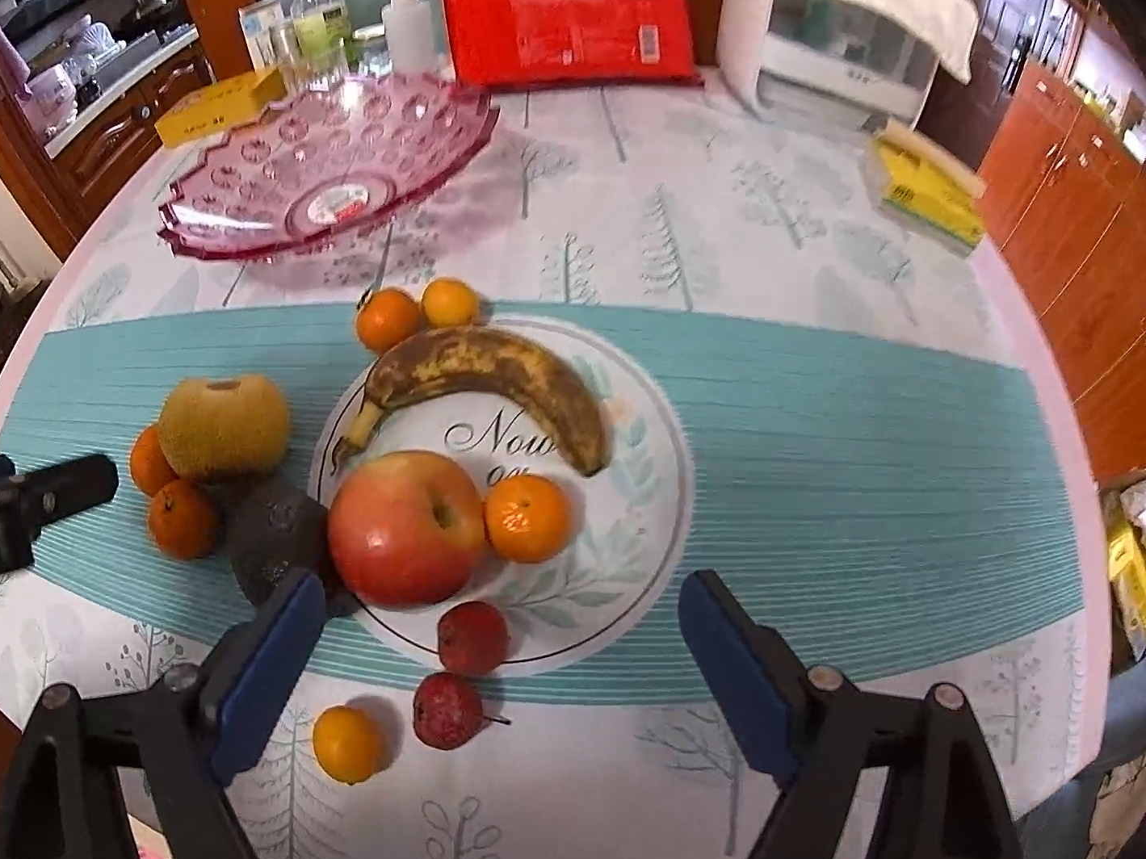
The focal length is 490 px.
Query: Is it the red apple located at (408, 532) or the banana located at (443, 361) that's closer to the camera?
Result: The red apple is in front.
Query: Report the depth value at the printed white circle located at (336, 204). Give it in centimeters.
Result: The printed white circle located at (336, 204) sits about 36.6 cm away.
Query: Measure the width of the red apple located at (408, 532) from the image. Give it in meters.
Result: 0.065 m or so.
